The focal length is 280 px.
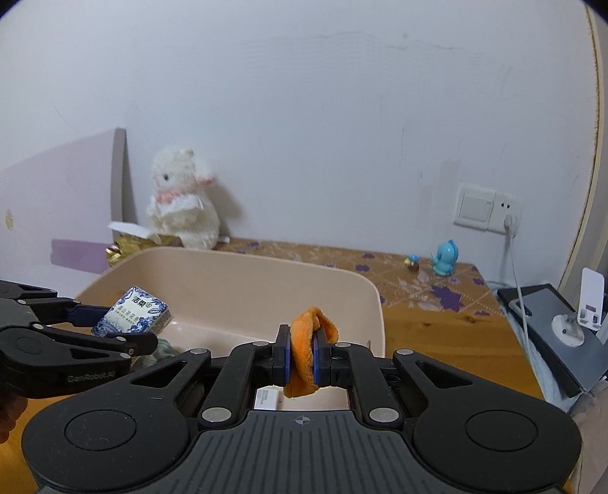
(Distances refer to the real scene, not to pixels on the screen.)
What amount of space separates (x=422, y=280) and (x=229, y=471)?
21.06 inches

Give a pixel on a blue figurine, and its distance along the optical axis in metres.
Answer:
[444,258], 0.515 metres

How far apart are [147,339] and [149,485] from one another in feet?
0.64

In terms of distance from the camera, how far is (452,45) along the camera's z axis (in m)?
0.37

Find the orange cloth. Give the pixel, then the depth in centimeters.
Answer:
(306, 341), 11.0 centimeters

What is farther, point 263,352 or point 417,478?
point 263,352

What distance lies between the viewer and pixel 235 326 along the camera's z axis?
0.37m

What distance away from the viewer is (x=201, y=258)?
333mm

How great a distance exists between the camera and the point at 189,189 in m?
0.52

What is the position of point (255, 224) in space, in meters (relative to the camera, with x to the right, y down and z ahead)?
(-0.104, -0.098, 0.643)

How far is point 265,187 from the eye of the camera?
0.59 m

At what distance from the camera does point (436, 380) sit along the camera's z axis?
0.08 m

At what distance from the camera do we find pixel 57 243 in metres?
0.66

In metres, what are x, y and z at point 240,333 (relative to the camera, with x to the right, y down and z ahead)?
(-0.081, 0.087, 0.367)

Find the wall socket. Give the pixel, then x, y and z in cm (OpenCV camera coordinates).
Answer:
(485, 207), at (40.0, -13.1, 51.6)

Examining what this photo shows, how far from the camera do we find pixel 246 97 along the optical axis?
50.5 centimetres

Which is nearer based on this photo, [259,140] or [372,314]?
[372,314]

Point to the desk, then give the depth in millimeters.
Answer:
[436,326], 398 millimeters

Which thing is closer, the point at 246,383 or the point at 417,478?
the point at 417,478

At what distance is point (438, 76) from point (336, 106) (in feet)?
0.72

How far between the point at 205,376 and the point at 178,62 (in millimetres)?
680
